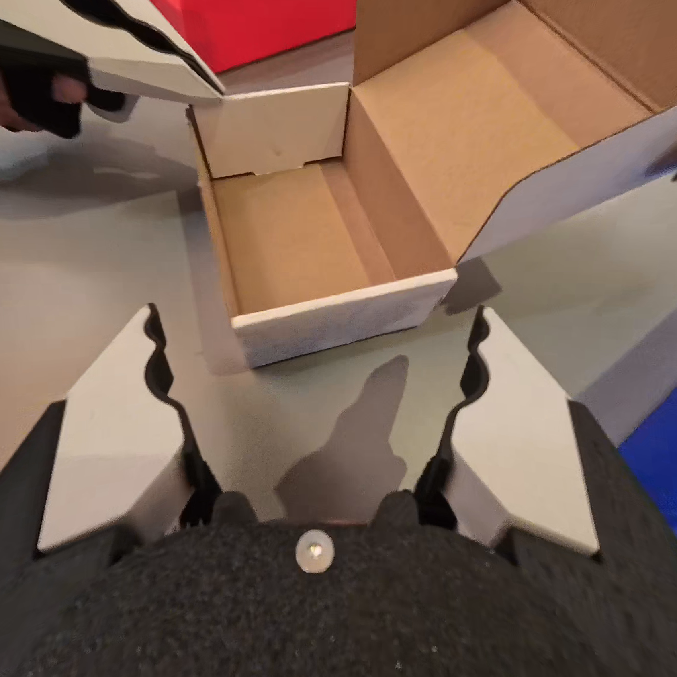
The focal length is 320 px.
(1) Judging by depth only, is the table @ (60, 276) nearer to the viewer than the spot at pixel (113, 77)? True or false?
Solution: false
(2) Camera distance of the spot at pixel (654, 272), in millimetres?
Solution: 236 millimetres.
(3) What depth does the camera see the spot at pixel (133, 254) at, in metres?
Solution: Approximately 0.198 metres.
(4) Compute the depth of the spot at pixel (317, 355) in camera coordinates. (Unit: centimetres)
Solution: The depth is 18.5 centimetres.
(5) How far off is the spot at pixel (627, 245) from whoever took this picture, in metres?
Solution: Maybe 0.243 metres.
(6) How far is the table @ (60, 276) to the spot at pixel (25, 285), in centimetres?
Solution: Around 1.9 centimetres, point to point.
